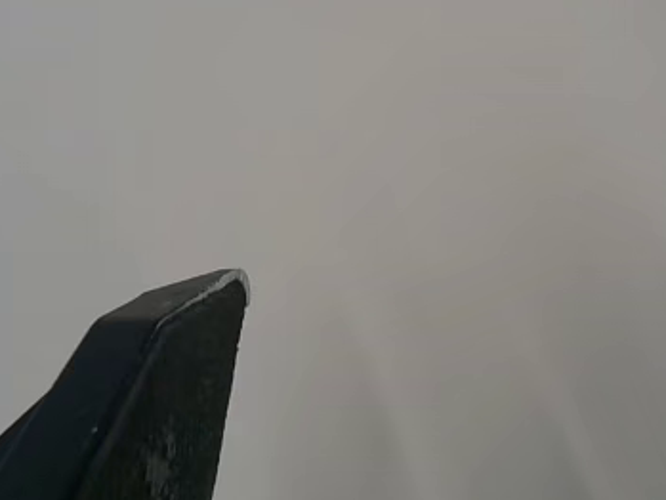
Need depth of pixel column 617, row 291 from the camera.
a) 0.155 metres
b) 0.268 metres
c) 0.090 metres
a
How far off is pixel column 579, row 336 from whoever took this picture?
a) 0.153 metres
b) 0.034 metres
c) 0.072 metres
a
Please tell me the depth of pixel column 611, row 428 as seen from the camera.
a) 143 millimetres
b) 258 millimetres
a
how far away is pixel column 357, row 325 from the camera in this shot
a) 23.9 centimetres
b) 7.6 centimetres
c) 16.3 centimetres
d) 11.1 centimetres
c
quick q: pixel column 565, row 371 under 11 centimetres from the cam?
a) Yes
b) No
b
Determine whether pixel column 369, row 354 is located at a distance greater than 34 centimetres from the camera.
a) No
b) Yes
a
